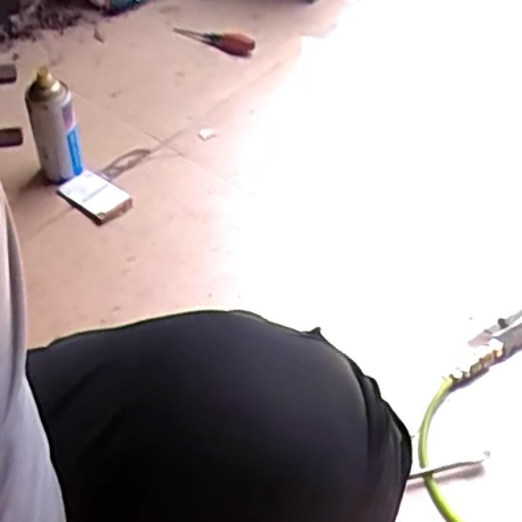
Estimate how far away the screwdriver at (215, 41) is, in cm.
138.7
